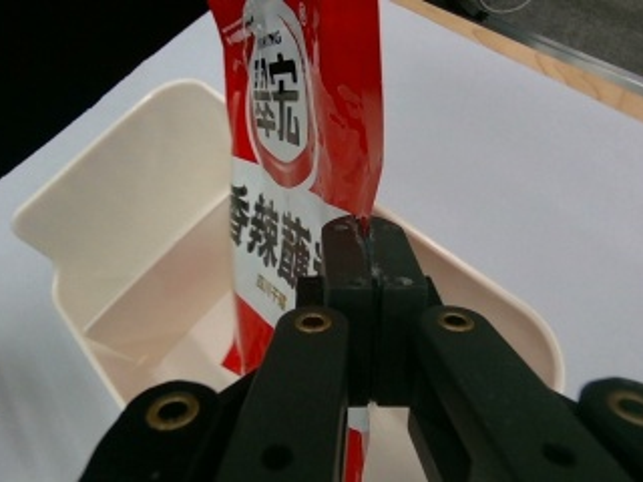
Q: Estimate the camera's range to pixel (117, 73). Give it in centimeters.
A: Approximately 105.2 cm.
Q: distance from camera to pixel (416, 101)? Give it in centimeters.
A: Approximately 30.9 cm.
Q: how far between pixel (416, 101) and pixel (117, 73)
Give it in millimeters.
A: Approximately 976 mm.
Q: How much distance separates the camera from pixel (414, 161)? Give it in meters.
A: Approximately 0.287 m.
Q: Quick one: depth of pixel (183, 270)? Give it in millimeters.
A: Approximately 240 mm.
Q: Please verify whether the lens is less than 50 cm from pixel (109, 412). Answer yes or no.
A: Yes.
